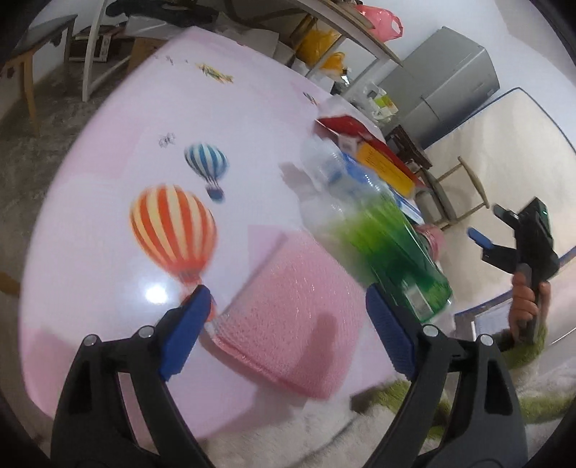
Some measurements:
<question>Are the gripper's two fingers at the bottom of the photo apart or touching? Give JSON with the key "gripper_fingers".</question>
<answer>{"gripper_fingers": "apart"}</answer>
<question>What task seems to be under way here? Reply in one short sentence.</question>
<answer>A gripper seems to be reaching to pick up an item from a table.</answer>
<question>Does the spot at (x=389, y=252) sit beyond the 0.3 m mark from the camera? Return a boolean.</question>
<answer>false</answer>
<question>From the pink table at (x=119, y=118), how far is the spot at (x=389, y=252)? Reply in plain English.</question>
<answer>About 0.275 m apart.</answer>
<question>Distance from camera: which is greater, the pink table at (x=119, y=118) or pixel (x=373, y=301)? Reply in plain English.</question>
<answer>The pink table at (x=119, y=118) lies farther out.</answer>
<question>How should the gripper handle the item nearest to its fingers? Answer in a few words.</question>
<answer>Grip gently from both sides</answer>
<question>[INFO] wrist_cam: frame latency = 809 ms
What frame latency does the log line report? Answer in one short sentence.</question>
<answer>The reported frame latency is 809 ms.</answer>
